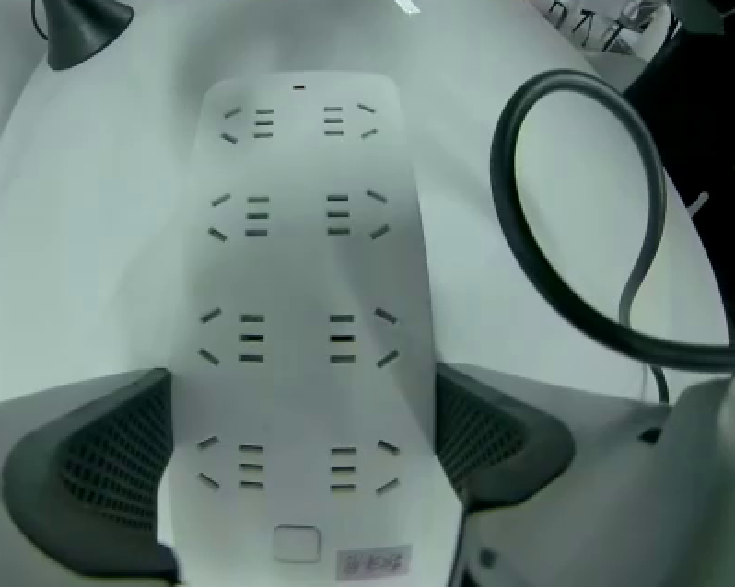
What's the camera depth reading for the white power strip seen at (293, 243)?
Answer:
About 8.5 cm
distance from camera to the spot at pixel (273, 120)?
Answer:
About 8.3 cm
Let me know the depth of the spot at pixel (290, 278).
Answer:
About 8.4 cm
